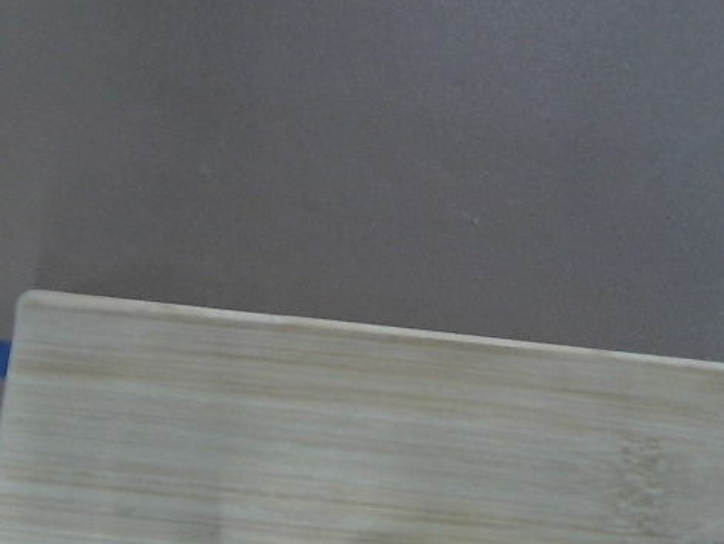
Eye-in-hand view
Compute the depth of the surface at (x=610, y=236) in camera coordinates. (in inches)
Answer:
7.6 in
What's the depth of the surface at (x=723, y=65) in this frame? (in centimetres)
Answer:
19.8 cm
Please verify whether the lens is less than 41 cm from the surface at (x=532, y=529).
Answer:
Yes
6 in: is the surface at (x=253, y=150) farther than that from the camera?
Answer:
Yes
